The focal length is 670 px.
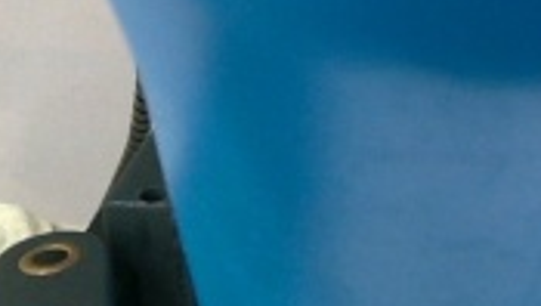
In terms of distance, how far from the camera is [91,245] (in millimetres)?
78

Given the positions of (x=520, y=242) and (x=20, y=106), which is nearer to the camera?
(x=520, y=242)

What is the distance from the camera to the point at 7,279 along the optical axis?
73 mm

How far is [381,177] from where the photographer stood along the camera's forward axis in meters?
0.05

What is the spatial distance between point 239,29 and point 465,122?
16 millimetres

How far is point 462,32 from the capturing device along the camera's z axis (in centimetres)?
3.8

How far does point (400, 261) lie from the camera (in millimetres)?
54

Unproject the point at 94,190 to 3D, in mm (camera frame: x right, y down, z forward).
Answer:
(-149, 31, 597)

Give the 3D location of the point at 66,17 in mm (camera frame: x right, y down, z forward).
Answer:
(-218, -148, 736)

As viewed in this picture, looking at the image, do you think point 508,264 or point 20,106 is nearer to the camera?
point 508,264

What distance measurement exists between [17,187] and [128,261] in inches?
22.18

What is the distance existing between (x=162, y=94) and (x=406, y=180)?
0.79 inches

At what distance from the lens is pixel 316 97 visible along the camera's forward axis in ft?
0.14

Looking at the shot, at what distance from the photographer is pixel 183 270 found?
3.17 inches

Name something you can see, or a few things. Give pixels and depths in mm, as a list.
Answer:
- blue bottle (483, 85): 41 mm

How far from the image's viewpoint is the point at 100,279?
72 millimetres
